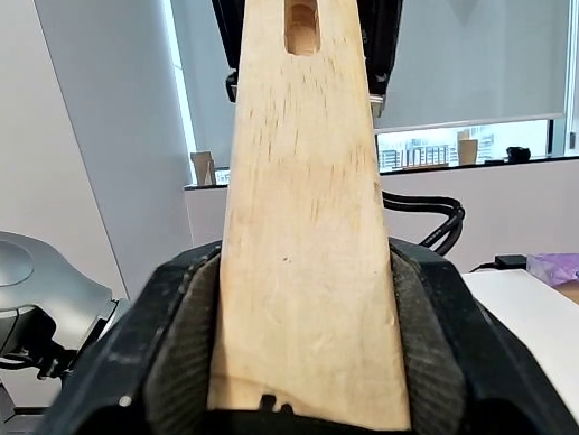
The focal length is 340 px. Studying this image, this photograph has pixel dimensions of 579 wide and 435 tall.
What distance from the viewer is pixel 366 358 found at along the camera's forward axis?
6.9 cm

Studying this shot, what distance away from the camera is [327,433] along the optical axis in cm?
6.4

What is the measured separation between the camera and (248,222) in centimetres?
8.5

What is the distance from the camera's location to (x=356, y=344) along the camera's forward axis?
0.229ft

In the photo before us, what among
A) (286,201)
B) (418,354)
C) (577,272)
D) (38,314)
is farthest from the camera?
(577,272)

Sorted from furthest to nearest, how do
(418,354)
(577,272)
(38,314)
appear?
(577,272)
(38,314)
(418,354)

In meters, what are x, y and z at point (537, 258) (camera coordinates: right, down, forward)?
(0.653, 0.109, 0.875)

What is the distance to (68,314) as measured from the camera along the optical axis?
10.63 inches

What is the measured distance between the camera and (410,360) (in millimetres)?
66

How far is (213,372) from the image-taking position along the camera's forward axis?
0.231 ft

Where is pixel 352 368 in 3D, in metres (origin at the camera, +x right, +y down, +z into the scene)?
(0.013, 0.031, 0.068)

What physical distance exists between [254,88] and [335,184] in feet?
0.13

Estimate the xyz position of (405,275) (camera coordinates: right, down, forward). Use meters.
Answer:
(0.025, 0.012, 0.072)

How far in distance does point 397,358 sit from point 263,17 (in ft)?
0.35

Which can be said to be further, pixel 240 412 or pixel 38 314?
pixel 38 314

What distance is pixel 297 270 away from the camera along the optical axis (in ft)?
0.26

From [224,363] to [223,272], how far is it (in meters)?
0.02

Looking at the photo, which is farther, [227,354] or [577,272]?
[577,272]

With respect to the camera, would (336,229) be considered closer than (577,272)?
Yes

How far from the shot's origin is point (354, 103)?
10.0 centimetres

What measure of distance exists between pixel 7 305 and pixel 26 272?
2.7 centimetres

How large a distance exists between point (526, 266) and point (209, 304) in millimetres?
1064
